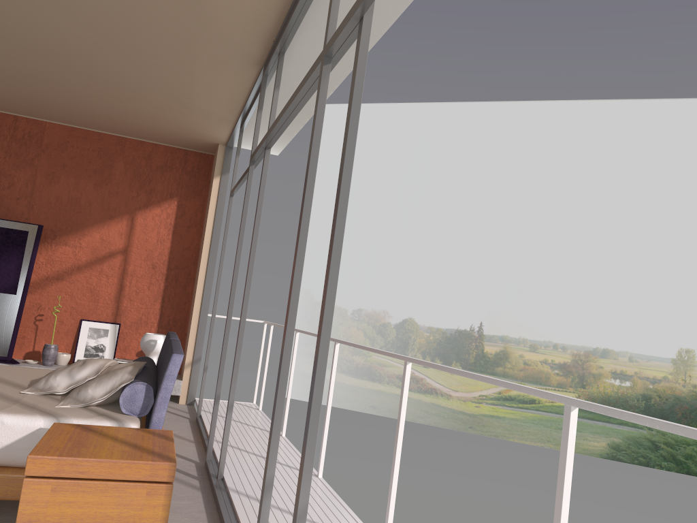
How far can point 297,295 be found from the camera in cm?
257

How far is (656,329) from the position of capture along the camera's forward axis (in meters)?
20.4

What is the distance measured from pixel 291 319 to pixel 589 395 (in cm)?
2075

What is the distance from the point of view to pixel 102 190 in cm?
750

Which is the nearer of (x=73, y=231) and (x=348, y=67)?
(x=348, y=67)

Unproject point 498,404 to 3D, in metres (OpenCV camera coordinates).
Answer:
(5.47, 5.20, 21.99)

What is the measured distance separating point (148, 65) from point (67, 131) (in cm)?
286

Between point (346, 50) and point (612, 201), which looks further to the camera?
point (612, 201)

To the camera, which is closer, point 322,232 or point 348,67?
point 348,67

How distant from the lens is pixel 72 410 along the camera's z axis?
3190 mm

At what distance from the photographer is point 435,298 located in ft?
76.8

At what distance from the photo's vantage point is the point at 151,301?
25.0ft

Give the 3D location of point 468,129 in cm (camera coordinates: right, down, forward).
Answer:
(474, -520, 2383)

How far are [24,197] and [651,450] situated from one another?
2016 cm

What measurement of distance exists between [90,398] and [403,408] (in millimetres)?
1743

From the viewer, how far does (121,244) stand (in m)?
7.54

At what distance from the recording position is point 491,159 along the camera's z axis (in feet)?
76.5

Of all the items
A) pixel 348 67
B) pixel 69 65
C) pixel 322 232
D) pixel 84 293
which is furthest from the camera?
pixel 322 232

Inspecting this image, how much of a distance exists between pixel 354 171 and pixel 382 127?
2178 millimetres

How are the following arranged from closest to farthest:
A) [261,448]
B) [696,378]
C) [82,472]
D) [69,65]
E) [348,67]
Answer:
[82,472] < [348,67] < [261,448] < [69,65] < [696,378]

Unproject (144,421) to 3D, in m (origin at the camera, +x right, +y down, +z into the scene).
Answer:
(-1.50, 1.17, 4.44)

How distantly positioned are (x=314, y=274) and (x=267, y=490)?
75.4 ft

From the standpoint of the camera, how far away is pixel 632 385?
20.5m
